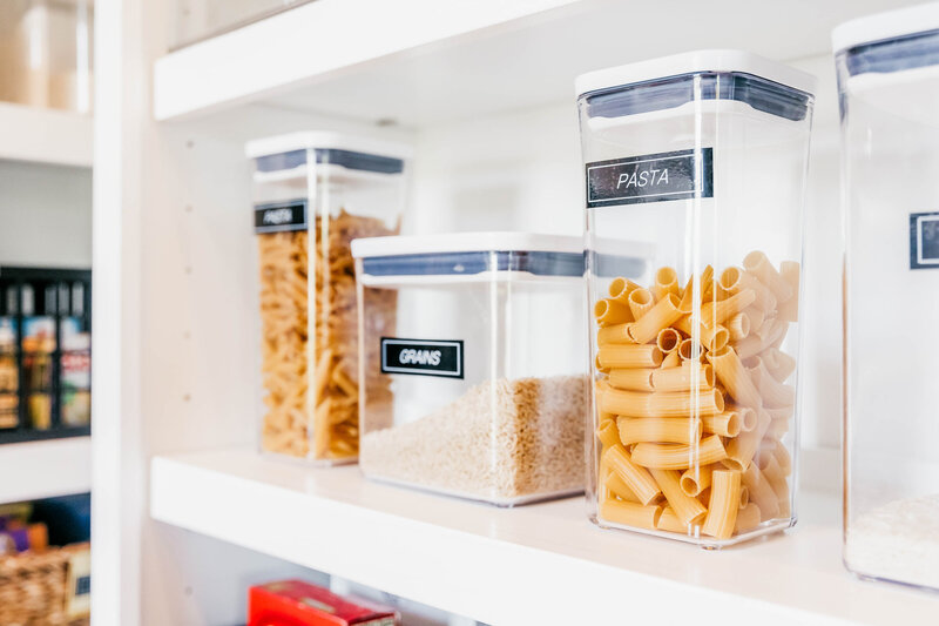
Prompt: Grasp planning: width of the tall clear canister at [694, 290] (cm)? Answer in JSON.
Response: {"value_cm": 10.1}

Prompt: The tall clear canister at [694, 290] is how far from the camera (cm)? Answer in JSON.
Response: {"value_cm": 69.8}

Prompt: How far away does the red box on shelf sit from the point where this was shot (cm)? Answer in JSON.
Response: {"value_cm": 96.6}

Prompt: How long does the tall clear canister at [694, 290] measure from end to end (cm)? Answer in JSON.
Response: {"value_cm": 24.0}

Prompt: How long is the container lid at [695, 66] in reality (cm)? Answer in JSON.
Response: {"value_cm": 11.6}

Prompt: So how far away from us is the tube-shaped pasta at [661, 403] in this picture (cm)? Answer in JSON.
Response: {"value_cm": 70.6}

